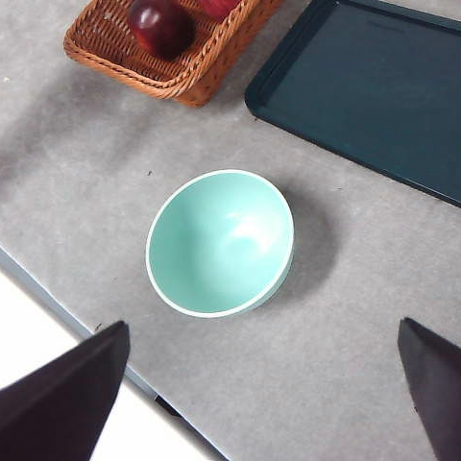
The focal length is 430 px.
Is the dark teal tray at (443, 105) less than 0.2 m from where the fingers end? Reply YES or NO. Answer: NO
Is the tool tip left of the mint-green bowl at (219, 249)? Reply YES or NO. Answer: NO
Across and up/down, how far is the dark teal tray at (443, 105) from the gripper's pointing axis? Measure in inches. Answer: 6.0 in to the right; 1.4 in up
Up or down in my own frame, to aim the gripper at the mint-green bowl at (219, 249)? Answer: Down
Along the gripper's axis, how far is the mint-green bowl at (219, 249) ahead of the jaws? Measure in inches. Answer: About 9.8 in
